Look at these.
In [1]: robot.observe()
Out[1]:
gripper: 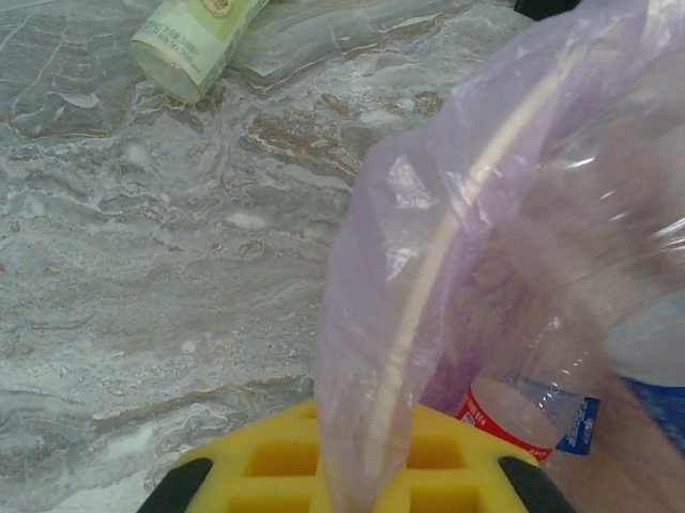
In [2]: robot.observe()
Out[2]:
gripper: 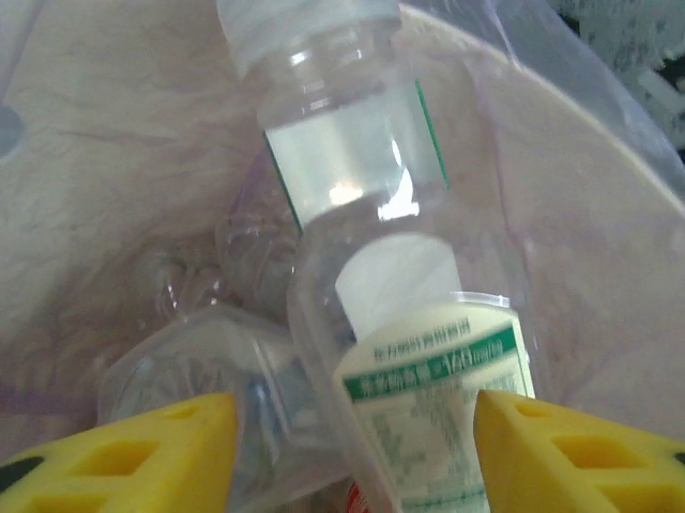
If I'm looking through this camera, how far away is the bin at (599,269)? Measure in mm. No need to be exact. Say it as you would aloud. one hundred thirty-two millimetres
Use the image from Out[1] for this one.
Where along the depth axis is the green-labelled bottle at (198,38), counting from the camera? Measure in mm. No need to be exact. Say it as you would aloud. three hundred twenty-four millimetres
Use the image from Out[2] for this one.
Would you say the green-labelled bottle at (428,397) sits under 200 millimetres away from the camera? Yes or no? yes
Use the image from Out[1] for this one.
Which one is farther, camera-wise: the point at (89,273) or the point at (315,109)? the point at (315,109)
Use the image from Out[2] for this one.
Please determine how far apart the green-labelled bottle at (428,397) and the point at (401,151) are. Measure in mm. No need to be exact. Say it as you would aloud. fifty-seven millimetres
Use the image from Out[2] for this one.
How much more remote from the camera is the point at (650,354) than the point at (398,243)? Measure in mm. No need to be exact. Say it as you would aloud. thirty-one millimetres
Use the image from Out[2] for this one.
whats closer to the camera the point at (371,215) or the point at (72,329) the point at (371,215)
